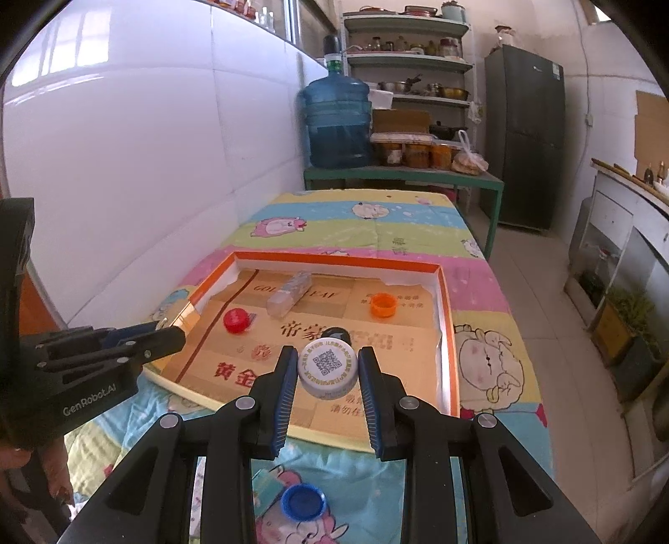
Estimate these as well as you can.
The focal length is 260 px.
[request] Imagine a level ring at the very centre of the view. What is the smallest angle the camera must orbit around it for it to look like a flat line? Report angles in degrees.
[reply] 33
